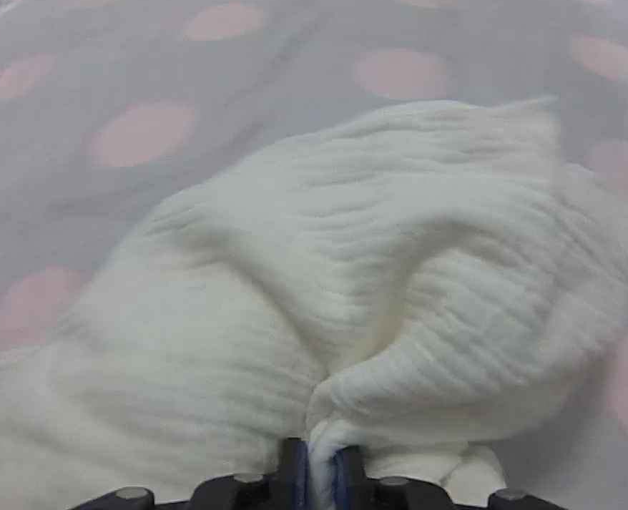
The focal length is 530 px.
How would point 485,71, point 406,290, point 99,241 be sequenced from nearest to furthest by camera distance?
1. point 406,290
2. point 99,241
3. point 485,71

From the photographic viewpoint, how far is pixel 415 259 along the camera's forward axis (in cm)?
13.9

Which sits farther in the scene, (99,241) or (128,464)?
(99,241)

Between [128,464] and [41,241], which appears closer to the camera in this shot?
[128,464]

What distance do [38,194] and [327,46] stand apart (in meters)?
0.236

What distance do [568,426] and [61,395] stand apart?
0.207 m

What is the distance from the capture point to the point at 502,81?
359mm

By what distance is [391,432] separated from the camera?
12.7 cm

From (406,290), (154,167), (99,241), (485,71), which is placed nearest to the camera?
(406,290)

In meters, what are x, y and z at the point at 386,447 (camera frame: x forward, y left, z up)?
(0.128, -0.018, -0.048)

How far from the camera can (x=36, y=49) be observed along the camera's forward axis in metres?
0.443

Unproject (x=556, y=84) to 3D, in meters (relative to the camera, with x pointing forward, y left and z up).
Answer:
(0.359, -0.180, 0.133)

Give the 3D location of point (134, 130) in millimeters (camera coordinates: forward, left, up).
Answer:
(346, 122, 87)

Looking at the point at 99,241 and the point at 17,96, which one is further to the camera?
the point at 17,96

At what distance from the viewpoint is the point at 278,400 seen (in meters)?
0.143

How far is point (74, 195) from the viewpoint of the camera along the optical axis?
1.029 ft

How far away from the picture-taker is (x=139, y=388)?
0.151 meters

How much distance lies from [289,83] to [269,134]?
5.7 cm

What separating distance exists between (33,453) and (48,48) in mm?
422

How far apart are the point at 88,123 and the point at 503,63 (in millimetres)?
310

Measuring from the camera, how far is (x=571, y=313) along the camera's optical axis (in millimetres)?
130

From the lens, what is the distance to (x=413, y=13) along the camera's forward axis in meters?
0.424

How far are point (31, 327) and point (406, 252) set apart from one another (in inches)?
8.56
